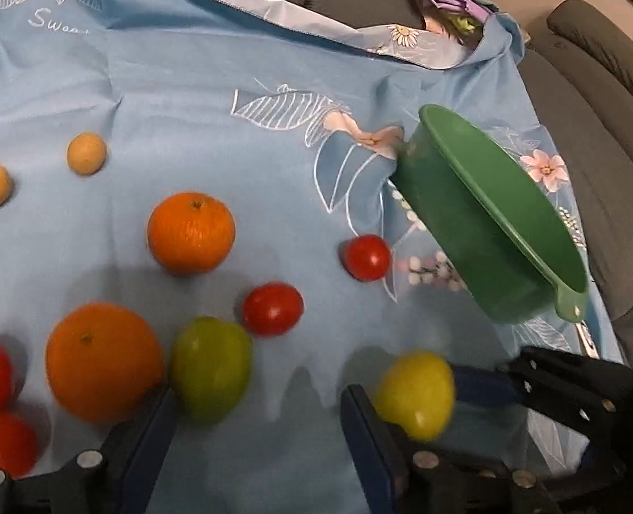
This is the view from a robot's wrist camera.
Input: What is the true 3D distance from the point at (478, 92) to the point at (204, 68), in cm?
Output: 60.1 centimeters
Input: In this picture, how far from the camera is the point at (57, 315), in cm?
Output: 12.0 centimeters
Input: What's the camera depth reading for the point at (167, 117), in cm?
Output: 20.6 centimeters
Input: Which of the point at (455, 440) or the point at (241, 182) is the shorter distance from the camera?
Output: the point at (455, 440)
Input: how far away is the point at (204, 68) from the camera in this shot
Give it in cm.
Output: 30.2 centimeters
